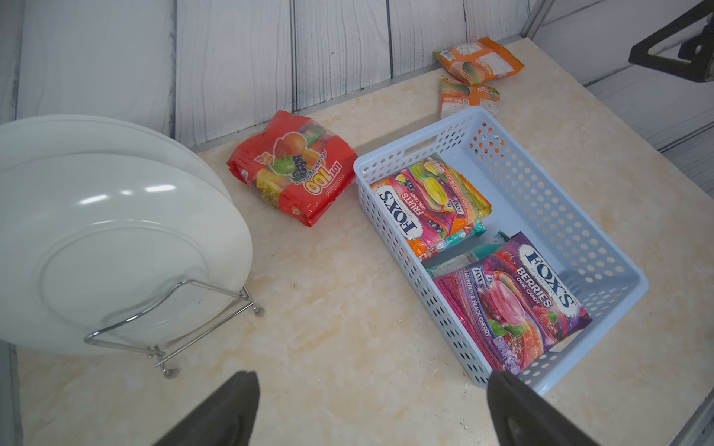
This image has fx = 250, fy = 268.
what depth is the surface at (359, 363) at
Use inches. 12.8 inches
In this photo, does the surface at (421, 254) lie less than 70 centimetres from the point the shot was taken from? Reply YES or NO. YES
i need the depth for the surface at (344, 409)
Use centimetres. 30.3 centimetres
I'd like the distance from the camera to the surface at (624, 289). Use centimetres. 32.2 centimetres
